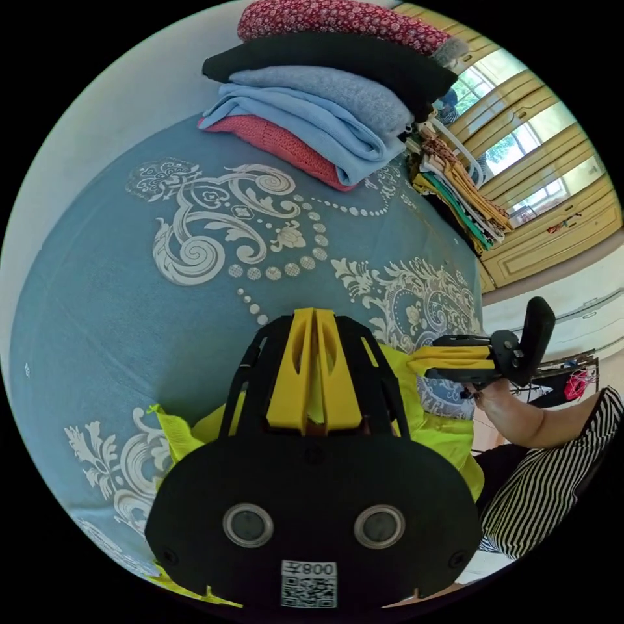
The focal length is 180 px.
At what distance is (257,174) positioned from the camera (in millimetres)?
258

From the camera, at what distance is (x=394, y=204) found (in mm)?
392

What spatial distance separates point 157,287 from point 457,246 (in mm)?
802

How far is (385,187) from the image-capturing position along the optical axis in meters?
0.405

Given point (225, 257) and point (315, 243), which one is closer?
point (225, 257)

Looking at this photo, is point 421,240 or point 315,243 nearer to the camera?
point 315,243

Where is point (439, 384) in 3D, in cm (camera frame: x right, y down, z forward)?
(25.5, 13.7, 30.9)

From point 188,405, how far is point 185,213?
25.4 centimetres

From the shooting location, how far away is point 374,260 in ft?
1.008

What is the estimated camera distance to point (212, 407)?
17.1 centimetres

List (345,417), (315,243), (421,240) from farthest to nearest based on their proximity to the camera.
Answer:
(421,240) → (315,243) → (345,417)

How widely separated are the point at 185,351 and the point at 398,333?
310 millimetres

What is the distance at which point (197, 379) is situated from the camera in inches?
6.75

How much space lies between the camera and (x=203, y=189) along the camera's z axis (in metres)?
0.215

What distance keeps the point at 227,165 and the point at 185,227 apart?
159 mm

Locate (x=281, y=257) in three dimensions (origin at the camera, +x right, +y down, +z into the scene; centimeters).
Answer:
(-4.5, -8.2, 24.0)

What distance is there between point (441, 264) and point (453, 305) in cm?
11.7

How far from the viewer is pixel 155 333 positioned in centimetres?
16.2

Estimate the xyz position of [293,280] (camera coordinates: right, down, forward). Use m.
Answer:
(-0.028, -0.050, 0.240)

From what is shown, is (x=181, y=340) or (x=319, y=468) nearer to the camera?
(x=319, y=468)

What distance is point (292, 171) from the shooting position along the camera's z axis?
0.948ft

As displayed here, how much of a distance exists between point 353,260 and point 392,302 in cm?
9.7

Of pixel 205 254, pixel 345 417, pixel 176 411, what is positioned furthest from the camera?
pixel 205 254
